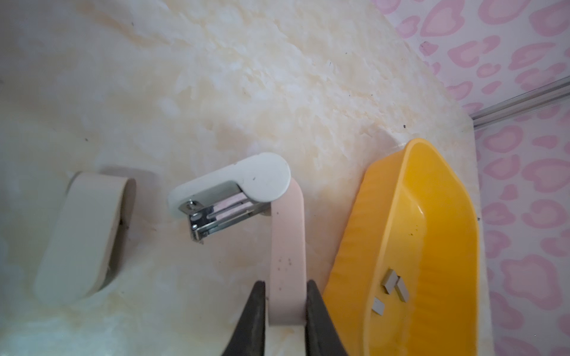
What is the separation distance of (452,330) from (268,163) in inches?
10.88

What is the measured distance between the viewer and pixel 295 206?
9.3cm

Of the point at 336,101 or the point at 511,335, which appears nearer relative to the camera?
the point at 336,101

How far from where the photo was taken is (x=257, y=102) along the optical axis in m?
0.207

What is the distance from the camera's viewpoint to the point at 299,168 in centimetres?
21.8

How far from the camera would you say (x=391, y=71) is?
36.3 centimetres

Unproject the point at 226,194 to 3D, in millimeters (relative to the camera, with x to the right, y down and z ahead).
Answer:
(-29, 8, 100)

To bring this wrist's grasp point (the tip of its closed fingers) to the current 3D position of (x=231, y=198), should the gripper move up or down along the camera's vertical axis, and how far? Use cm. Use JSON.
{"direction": "up", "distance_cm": 4.1}

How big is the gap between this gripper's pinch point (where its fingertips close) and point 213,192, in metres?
0.055

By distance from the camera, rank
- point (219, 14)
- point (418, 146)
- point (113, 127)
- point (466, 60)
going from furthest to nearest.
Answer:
point (466, 60), point (418, 146), point (219, 14), point (113, 127)

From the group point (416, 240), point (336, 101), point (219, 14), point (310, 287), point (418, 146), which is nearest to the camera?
point (310, 287)

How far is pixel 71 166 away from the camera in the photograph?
5.04 inches

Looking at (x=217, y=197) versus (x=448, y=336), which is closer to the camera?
(x=217, y=197)

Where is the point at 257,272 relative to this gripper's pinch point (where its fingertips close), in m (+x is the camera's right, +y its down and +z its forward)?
(-0.021, 0.026, 0.079)

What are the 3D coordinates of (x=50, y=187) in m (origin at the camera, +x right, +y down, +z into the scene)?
(-0.143, 0.005, 0.121)

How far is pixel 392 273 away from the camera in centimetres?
24.5

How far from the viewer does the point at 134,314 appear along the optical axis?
129mm

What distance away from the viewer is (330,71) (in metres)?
0.276

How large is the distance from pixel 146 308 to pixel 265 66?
22.8 centimetres

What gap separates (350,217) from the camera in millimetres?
231

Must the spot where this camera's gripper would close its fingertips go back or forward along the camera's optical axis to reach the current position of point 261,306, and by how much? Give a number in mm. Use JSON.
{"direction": "back", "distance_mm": 18}

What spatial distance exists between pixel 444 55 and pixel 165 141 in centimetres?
60.1

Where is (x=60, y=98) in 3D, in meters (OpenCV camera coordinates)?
(-0.148, -0.049, 0.132)

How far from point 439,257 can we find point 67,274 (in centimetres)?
36.3

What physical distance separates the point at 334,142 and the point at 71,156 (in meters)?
0.239

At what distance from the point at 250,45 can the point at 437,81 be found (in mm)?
474

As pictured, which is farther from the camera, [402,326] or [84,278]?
[402,326]
